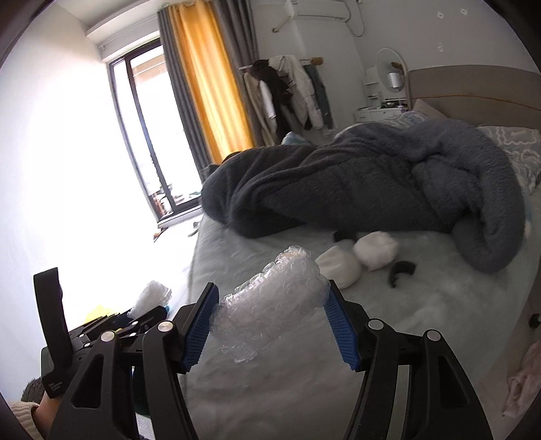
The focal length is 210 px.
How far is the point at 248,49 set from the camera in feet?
5.517

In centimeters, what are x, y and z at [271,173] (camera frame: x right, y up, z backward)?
(0.1, 10.7, -47.4)

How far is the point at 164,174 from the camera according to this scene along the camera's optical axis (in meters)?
2.256

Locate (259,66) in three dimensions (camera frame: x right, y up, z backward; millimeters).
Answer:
(-101, 1453, -1611)

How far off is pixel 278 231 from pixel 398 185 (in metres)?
0.297

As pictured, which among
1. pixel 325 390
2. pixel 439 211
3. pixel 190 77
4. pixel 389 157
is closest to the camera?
pixel 325 390

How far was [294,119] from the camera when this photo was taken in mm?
1971

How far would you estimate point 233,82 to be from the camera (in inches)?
69.63

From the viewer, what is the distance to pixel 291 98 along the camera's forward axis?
6.052ft

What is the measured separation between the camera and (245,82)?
5.300ft

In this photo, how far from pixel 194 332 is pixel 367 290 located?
0.251 meters

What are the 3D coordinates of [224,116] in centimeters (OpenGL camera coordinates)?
(-45.1, 102.6, -186.9)

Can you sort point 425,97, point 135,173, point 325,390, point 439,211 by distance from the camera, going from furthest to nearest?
point 135,173 → point 425,97 → point 439,211 → point 325,390

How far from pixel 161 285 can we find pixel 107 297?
1.274 meters

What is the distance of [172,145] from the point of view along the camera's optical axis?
214.9cm

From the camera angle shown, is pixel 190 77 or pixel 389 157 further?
pixel 190 77

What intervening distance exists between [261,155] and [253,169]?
56mm

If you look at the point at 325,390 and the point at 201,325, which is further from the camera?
the point at 325,390

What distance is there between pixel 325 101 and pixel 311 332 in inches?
84.46

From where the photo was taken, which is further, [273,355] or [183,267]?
[183,267]

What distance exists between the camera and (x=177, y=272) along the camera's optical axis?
4.310 feet

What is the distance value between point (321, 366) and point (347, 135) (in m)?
0.611

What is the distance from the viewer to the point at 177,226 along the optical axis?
2155 mm
